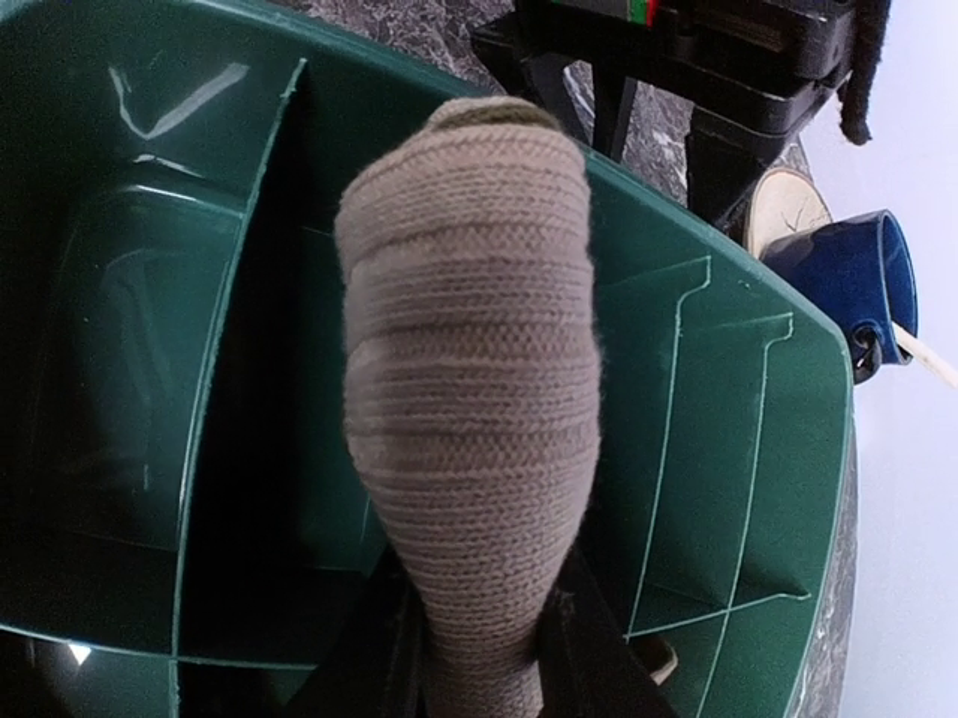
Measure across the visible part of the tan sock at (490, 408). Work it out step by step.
Physical size ≈ 3.4 cm
Endpoints: (347, 416), (598, 403)
Apparent size = √((598 - 347)² + (416 - 403)²) = 251 px
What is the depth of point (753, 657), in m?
0.179
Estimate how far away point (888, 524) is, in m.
0.394
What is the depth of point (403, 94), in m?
0.096
